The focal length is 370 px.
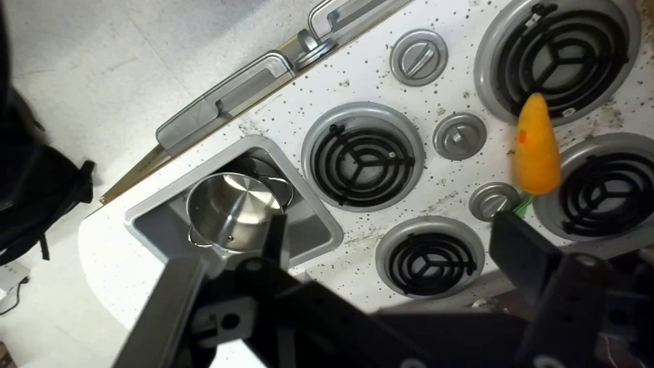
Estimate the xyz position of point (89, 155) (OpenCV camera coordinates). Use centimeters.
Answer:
(-70.8, -8.8, 111.6)

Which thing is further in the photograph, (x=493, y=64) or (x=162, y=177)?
(x=162, y=177)

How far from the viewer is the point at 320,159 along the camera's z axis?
409 millimetres

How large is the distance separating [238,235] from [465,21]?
372mm

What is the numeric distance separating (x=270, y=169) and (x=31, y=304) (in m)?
1.632

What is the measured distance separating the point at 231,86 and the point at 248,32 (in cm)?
43.5

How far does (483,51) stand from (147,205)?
1.384 ft

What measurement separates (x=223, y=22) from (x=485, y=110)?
2.361 feet

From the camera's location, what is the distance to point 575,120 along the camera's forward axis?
1.220ft

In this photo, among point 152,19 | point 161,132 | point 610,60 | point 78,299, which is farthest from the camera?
point 78,299

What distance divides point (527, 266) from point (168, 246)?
1.643 feet

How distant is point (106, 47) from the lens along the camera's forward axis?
3.096ft

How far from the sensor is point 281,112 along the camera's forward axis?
0.399 metres

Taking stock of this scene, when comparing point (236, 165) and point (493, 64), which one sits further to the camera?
point (236, 165)

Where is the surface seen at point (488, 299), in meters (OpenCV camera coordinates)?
(0.214, 0.152, 0.499)

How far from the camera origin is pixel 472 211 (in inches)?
17.12

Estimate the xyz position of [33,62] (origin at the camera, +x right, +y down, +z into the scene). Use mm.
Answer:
(-769, -323, 982)

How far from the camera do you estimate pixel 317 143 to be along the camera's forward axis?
0.404 metres

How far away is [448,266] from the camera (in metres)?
0.465

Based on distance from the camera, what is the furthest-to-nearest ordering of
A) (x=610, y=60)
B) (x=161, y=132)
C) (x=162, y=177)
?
1. (x=161, y=132)
2. (x=162, y=177)
3. (x=610, y=60)

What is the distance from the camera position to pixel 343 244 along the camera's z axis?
48.3 cm

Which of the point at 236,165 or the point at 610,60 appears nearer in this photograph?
the point at 610,60

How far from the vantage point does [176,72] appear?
3.150 ft
